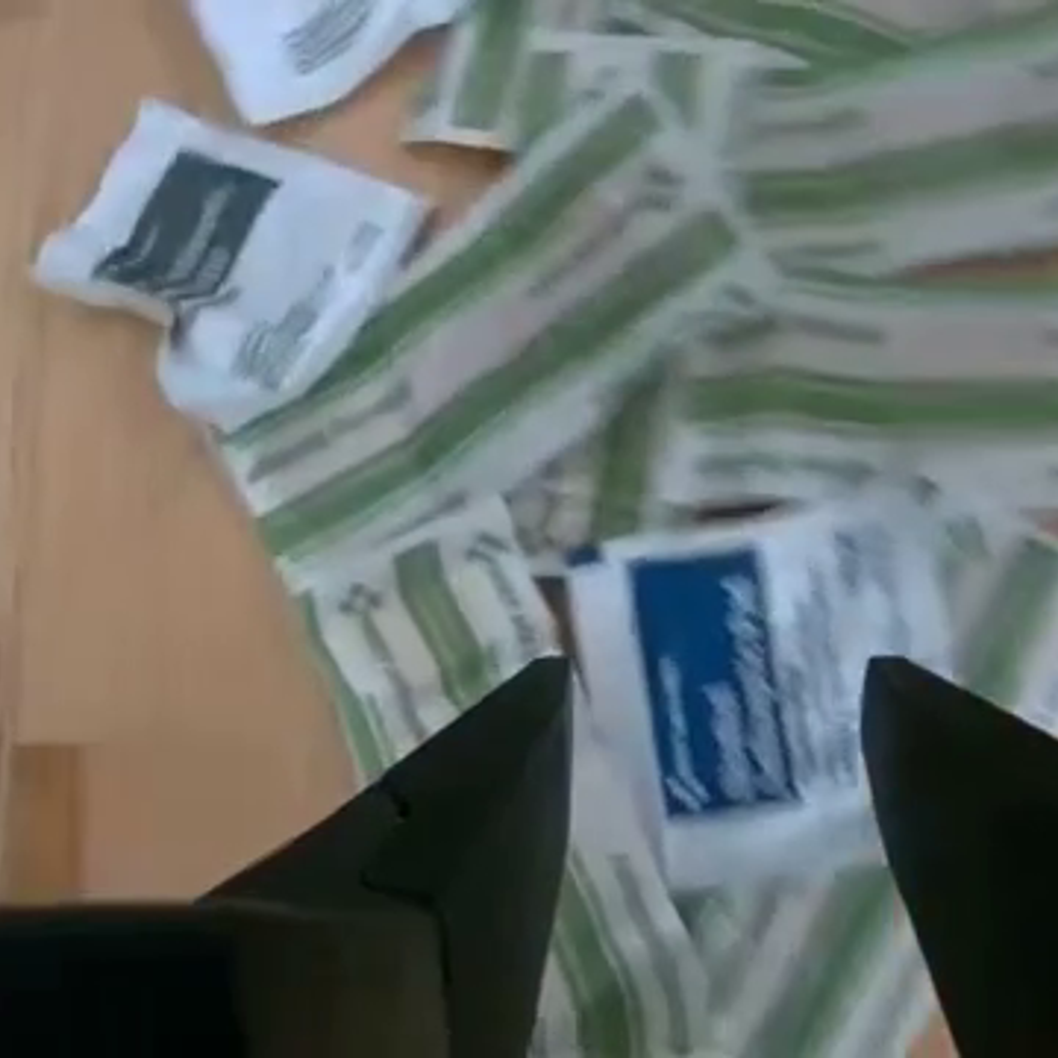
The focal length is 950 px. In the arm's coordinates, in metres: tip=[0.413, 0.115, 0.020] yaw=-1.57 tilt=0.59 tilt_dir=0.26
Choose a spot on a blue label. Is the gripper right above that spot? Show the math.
Blue label: at (747, 706)
Where the gripper would land: (747, 700)
Error right in the image ~ 0.000 m
Error up in the image ~ -0.001 m
Image right, in the arm's axes = (cos(yaw), sin(yaw)) = (cos(-1.57), sin(-1.57)) = (0.001, -1.000)
Image up, in the arm's axes = (-sin(yaw), cos(yaw)) = (1.000, 0.001)
Move = error right * image right + error up * image up = 0.000 * (0.001, -1.000) + (-0.001) * (1.000, 0.001) = (-0.001, 0.000) m
Target = tip + move = (0.413, 0.115) + (-0.001, 0.000) = (0.412, 0.115) m
Length of the move = sqrt((-0.001)**2 + 0.000**2) = 0.001 m
Lined up (within 0.02 m)? 0.001 < 0.02, so yes
